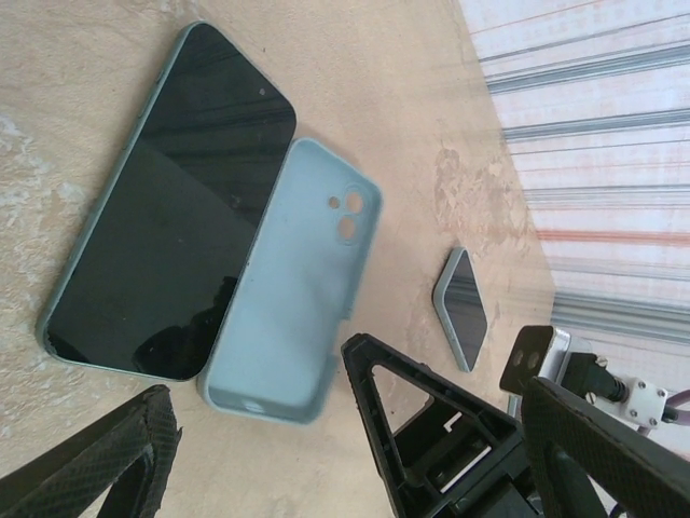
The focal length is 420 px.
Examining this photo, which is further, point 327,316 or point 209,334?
point 327,316

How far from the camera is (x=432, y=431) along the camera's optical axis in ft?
0.663

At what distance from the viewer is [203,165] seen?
0.599 feet

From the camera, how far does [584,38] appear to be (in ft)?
1.294

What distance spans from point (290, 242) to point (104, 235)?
0.105m

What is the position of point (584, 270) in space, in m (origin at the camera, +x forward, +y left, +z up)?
(0.801, -0.469, -0.027)

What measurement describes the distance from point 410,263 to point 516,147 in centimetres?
30.4

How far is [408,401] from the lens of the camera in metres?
0.382

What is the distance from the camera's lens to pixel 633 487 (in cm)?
6.1

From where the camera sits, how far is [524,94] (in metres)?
0.475

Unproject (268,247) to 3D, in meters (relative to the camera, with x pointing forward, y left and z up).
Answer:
(0.228, 0.039, 0.005)

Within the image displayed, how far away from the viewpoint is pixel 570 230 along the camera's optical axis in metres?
0.694

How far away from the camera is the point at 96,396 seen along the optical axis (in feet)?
0.535

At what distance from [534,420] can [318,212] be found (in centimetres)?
18.8

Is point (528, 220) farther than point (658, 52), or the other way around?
point (528, 220)

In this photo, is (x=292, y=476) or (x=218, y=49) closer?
(x=218, y=49)

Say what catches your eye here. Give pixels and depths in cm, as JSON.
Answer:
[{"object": "phone", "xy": [167, 206], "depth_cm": 17.2}]

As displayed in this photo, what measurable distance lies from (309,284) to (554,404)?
0.187 m
